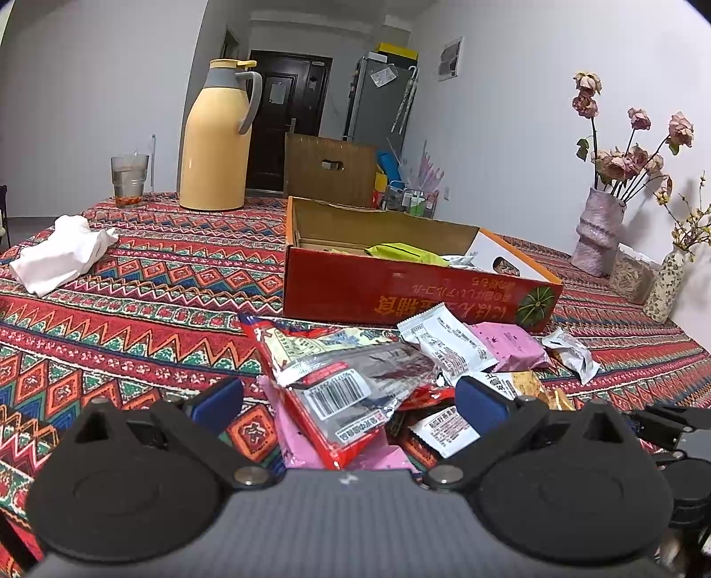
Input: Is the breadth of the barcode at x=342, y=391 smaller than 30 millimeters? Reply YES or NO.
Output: YES
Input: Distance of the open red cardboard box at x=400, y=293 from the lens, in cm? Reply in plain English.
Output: The z-distance from the camera to the open red cardboard box at x=400, y=293 is 31.1 centimeters.
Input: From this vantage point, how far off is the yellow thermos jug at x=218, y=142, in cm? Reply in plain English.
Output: The z-distance from the camera to the yellow thermos jug at x=218, y=142 is 54.4 centimeters.
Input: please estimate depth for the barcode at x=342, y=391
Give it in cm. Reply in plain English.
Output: The barcode at x=342, y=391 is at a depth of 16.6 centimeters.
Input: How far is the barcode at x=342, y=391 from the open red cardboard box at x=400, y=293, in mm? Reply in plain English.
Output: The real-world distance between the barcode at x=342, y=391 and the open red cardboard box at x=400, y=293 is approximately 162 millimeters.
